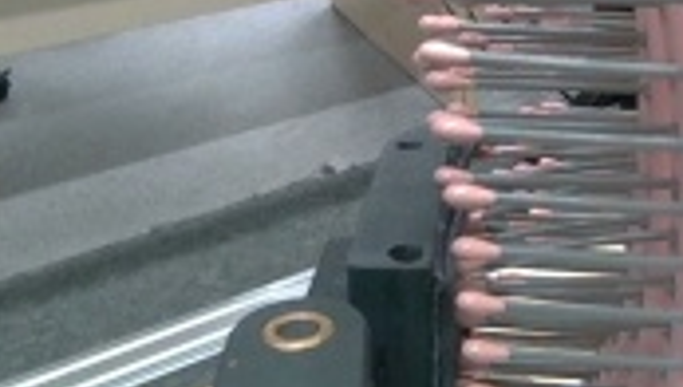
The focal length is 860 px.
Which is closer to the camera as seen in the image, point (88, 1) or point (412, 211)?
point (412, 211)

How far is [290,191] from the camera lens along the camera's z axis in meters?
1.559

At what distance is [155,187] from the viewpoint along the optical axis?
1577mm

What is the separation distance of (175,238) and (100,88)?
505mm

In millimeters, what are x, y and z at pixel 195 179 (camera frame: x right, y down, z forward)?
(-252, -26, 1593)

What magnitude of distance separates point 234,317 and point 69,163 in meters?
0.505

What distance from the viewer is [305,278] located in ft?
4.560

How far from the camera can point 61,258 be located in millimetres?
1448

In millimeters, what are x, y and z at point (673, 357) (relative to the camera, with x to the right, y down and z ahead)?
(30, 15, 75)

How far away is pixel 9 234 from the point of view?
149.7 centimetres

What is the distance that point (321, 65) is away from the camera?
6.210ft

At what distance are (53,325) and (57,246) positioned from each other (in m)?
0.167

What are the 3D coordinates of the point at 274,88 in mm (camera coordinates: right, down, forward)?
(-132, -218, 1820)

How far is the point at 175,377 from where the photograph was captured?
4.106ft

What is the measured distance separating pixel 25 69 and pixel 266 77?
1.624ft

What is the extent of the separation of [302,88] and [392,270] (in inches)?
68.98

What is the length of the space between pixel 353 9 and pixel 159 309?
93.1 cm

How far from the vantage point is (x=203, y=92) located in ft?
5.960

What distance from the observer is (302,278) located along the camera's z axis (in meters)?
1.391
